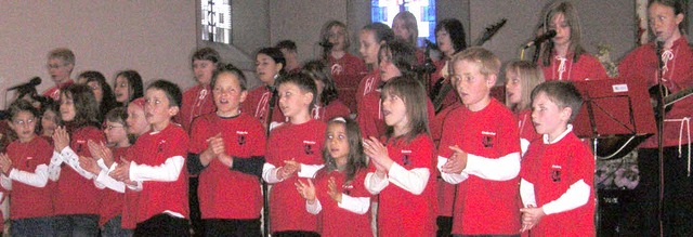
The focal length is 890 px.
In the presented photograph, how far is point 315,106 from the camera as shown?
648cm

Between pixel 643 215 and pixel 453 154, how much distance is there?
187cm

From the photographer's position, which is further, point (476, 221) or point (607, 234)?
point (607, 234)

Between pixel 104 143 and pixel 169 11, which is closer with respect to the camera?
pixel 104 143

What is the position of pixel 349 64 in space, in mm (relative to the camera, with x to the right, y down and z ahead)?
(25, -500, 8250)

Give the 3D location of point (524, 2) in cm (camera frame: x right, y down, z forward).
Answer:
(238, -155, 1194)

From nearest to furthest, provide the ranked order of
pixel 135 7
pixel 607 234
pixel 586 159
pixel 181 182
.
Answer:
pixel 586 159 → pixel 181 182 → pixel 607 234 → pixel 135 7

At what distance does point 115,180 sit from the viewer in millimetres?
5801

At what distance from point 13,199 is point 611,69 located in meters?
5.05

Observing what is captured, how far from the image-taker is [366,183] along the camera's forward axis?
188 inches

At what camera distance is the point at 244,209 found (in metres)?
5.36

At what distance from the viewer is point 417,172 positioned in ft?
15.3

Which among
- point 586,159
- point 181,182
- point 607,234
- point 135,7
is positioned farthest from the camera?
point 135,7

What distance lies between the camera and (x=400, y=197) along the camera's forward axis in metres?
4.77

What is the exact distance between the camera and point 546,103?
437 cm

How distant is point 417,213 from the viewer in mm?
4746

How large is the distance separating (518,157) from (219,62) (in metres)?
3.23

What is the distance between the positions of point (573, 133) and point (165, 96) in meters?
2.57

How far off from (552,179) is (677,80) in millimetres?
1631

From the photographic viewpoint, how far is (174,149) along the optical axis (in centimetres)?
539

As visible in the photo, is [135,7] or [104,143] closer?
[104,143]

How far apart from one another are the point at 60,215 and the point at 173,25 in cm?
507

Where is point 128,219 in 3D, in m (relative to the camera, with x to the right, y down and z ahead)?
(-1.36, 0.63, 5.55)
